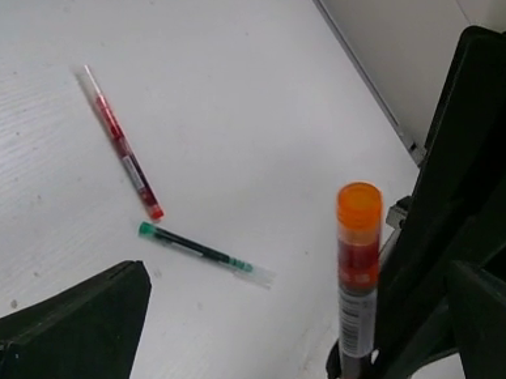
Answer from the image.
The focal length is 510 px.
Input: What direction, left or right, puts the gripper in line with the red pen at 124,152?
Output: For the red pen at 124,152, it's left.
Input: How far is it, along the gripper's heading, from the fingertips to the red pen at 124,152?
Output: Approximately 0.228 m.
